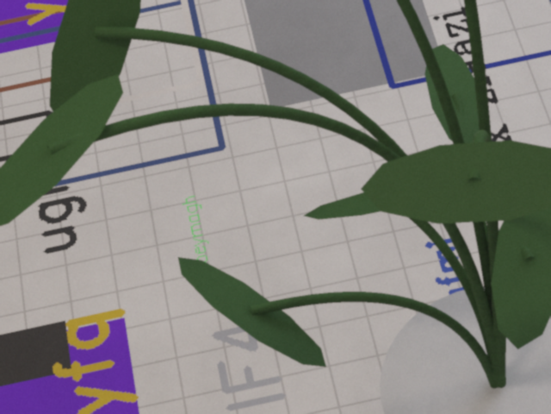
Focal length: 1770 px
> For this image, is the spot at x=151, y=118 less than 30 inches away from the camera? Answer yes or no.
Yes.
> Please verify whether the lens is less than 66 inches from the spot at x=474, y=342. Answer yes or no.
Yes.
> What depth would a depth sensor at the camera report for the spot at x=19, y=236 in inches? A rough figure will do. Tell me briefly.
Maybe 36 inches.
> Camera distance of the spot at x=126, y=15 in inches? A rough figure will do. Tell me briefly.
The spot at x=126, y=15 sits about 23 inches away.
> Please tell me the depth of the spot at x=198, y=333 as seen from the camera. Measure in inches. A rough figure will do. Tell me briefly.
About 34 inches from the camera.
> How far does the spot at x=504, y=174 lie from the point of view of this shot in inches? A rough figure will do. Tell me briefly.
The spot at x=504, y=174 sits about 20 inches away.
> For this image, determine the depth of the spot at x=313, y=116. Measure in inches. A rough figure will do. Tell me briefly.
The spot at x=313, y=116 sits about 22 inches away.
